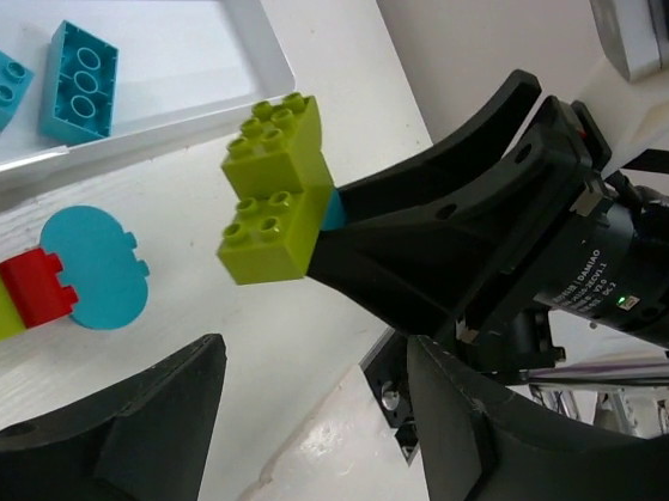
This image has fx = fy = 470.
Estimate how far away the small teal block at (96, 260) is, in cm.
22.8
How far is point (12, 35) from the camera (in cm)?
26.1
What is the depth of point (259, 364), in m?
0.36
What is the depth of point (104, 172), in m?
0.29
